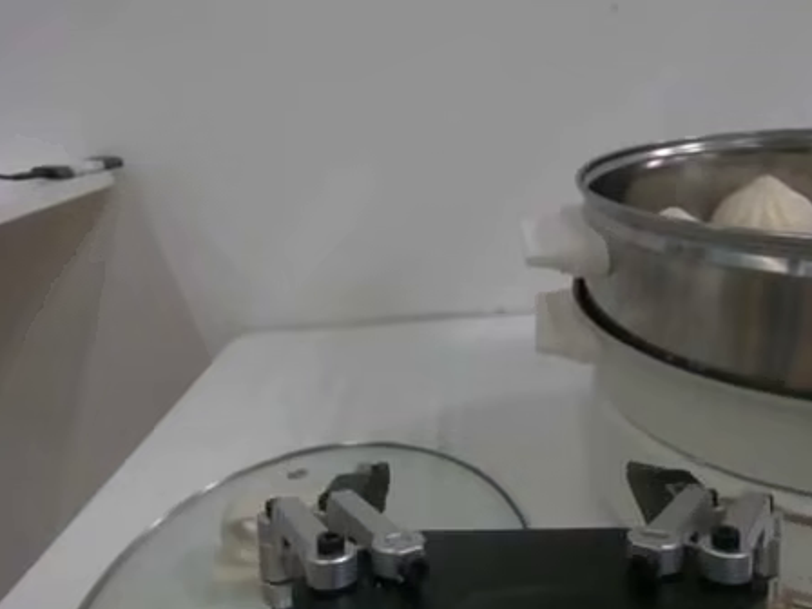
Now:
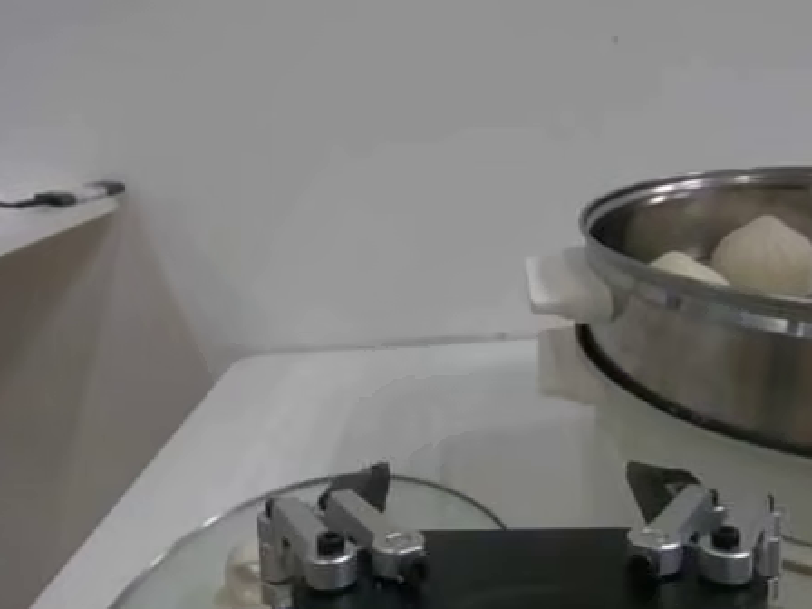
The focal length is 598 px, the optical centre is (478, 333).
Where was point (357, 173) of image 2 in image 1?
[355, 145]
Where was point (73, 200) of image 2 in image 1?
[70, 173]
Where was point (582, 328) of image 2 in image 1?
[579, 284]
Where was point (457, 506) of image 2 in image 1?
[456, 475]
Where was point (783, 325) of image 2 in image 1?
[783, 264]
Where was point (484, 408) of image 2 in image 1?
[483, 380]
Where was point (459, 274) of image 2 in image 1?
[458, 249]
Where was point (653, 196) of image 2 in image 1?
[651, 160]
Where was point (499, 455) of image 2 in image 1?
[497, 424]
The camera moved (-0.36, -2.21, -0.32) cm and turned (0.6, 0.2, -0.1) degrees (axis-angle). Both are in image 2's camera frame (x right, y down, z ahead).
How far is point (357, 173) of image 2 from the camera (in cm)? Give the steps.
Match in image 1: (355, 145)
Lens distortion: small
With the camera's turn undone = (355, 145) rotated by (-0.6, -0.2, 0.1) degrees = (354, 152)
Disparity in y = 152 - 173 = -21 px
Pixels from centre = 152 - 333 = -181 px
Depth = (focal length * move down - pixels from centre * move ahead) / disparity = (598 * (-2.21) - (-181) * (-0.32)) / (-21) = (-1321.58 - 57.92) / (-21) = -1379.5 / (-21) = 65.7 cm
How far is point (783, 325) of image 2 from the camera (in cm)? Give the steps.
Match in image 1: (783, 264)
Lens distortion: small
With the camera's turn undone = (783, 264) rotated by (-0.6, -0.2, 0.1) degrees = (780, 271)
Disparity in y = 271 - 325 = -54 px
Pixels from centre = 271 - 333 = -62 px
Depth = (focal length * move down - pixels from centre * move ahead) / disparity = (598 * (-2.21) - (-62) * (-0.32)) / (-54) = (-1321.58 - 19.84) / (-54) = -1341.42 / (-54) = 24.8 cm
